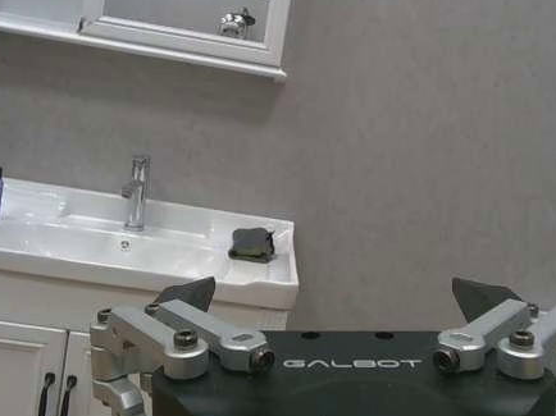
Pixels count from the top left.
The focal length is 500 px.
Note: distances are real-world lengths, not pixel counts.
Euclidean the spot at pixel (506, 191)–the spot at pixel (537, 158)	8 cm
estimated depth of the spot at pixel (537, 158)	82 cm
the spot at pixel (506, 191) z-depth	83 cm
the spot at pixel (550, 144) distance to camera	82 cm
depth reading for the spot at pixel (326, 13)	79 cm
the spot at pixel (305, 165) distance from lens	83 cm
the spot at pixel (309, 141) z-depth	83 cm
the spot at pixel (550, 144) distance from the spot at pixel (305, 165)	42 cm
